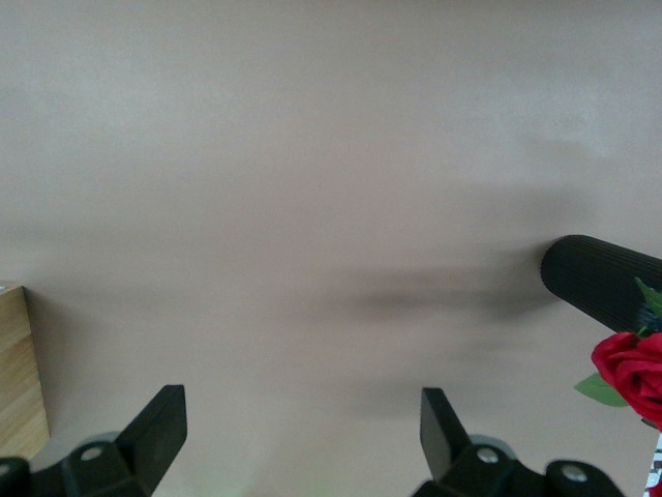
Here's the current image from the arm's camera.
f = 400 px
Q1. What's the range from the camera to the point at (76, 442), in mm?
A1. 636 mm.

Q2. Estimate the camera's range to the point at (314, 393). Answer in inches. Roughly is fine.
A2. 25 in.

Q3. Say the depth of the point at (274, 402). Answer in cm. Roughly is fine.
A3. 63 cm.

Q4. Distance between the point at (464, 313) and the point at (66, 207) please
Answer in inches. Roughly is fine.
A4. 23 in.

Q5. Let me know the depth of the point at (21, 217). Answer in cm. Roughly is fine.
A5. 55 cm.

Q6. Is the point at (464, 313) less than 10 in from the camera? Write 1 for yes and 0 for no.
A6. 0

